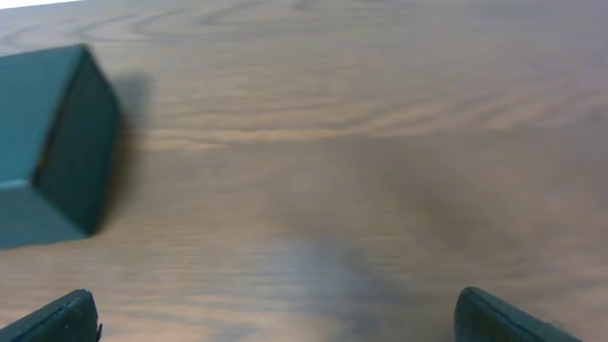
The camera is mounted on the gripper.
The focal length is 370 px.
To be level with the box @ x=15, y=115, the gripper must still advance 0.221 m.
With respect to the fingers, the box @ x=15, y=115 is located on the left.
